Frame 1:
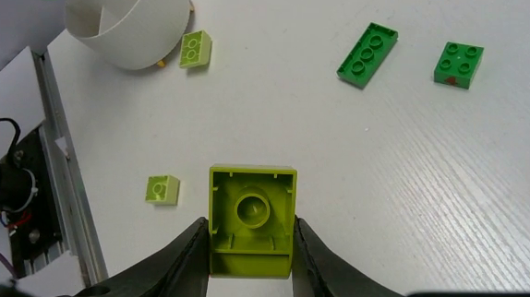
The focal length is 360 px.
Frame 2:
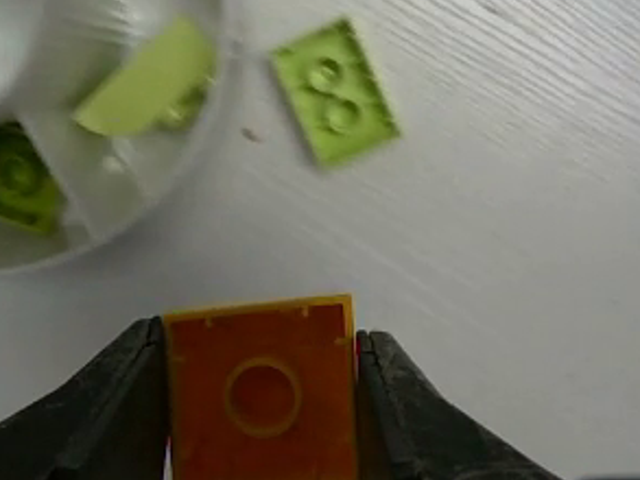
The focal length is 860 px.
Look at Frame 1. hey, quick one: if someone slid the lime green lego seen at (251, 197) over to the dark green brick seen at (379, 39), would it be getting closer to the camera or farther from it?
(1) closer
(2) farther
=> 2
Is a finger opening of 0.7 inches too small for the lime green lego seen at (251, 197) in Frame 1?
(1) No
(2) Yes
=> 2
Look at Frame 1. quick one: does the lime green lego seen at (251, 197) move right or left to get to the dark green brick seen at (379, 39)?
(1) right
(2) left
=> 1
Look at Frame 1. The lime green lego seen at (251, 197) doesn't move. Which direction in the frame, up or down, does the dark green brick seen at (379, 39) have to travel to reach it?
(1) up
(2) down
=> 2
